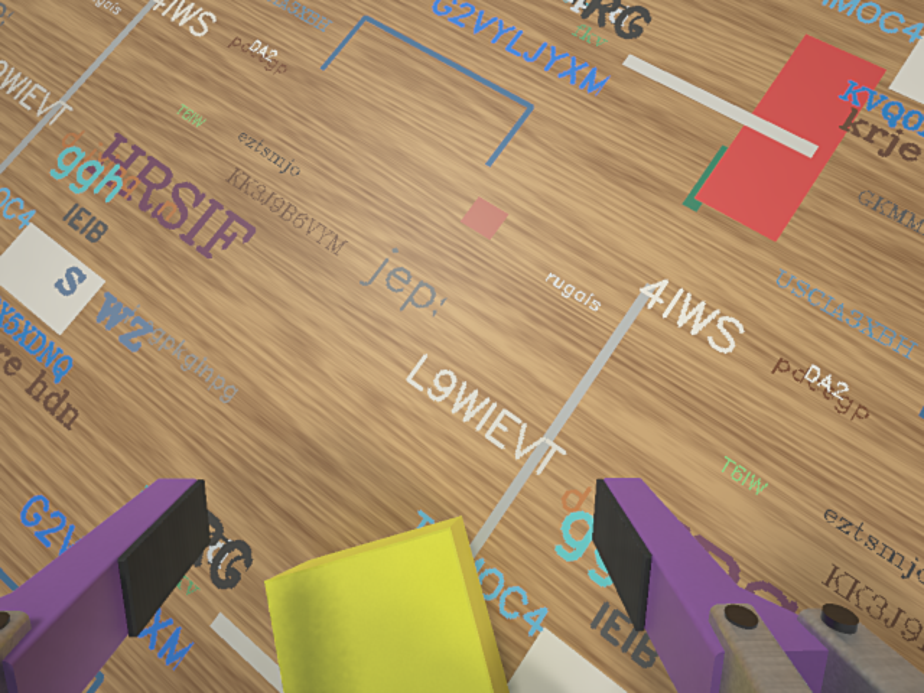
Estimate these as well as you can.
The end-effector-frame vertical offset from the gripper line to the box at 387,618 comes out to 5 cm down.
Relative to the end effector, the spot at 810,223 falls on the right.
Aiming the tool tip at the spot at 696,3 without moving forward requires 13 cm right and 18 cm up.
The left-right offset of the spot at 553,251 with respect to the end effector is 6 cm right.
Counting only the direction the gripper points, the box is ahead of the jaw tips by 3 cm.
